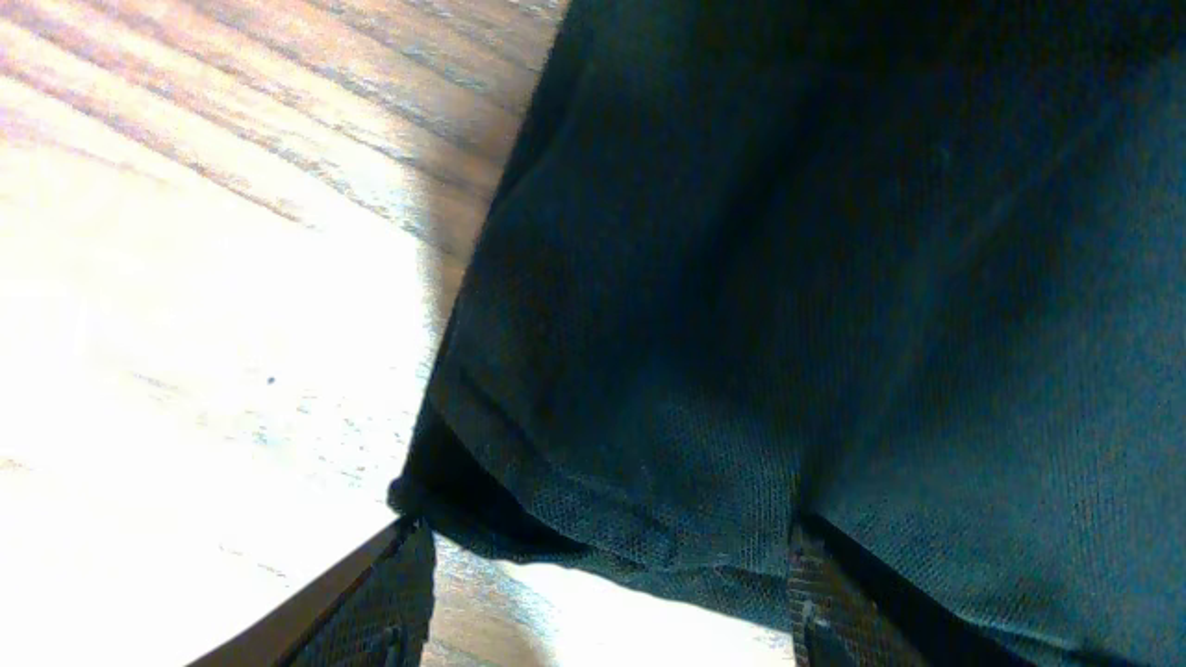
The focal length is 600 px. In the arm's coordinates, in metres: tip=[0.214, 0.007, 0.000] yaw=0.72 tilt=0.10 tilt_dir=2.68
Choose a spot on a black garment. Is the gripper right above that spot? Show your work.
Black garment: at (821, 308)
Going straight down, the gripper lands at: (594, 517)
Offset right in the picture ≈ 0.034 m
Offset up in the picture ≈ 0.037 m
Picture right, in the arm's axes = (cos(yaw), sin(yaw)) = (cos(0.72), sin(0.72)) = (0.752, 0.659)
Picture up, in the arm's axes = (-sin(yaw), cos(yaw)) = (-0.659, 0.752)
Move = offset right × picture right + offset up × picture up = 0.034 × (0.752, 0.659) + 0.037 × (-0.659, 0.752) = (0.001, 0.050) m
New position = tip + move = (0.214, 0.007) + (0.001, 0.050) = (0.215, 0.057) m
Distance to move = √(0.001² + 0.050²) = 0.050 m
Lined up (within 0.02 m)? 0.050 ≥ 0.02, so no
